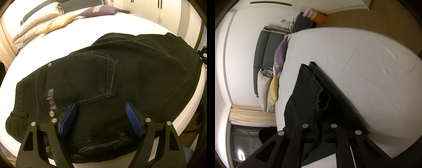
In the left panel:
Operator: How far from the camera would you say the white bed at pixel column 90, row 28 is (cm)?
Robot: 38.7 centimeters
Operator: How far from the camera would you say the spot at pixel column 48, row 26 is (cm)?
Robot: 54.3 centimeters
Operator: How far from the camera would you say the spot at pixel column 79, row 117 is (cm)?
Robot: 10.7 centimeters
